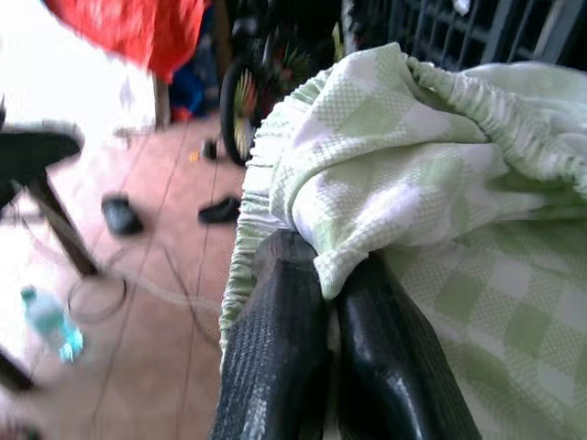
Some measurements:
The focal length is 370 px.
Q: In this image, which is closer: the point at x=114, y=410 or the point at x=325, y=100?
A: It's the point at x=325, y=100.
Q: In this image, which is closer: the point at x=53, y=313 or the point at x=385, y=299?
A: It's the point at x=385, y=299.
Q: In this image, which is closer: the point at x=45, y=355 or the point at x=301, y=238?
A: It's the point at x=301, y=238.
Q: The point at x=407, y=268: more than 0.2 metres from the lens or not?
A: no
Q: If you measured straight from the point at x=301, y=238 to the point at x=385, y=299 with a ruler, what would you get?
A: ~0.021 metres
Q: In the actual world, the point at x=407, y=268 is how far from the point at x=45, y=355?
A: It's about 1.026 metres.
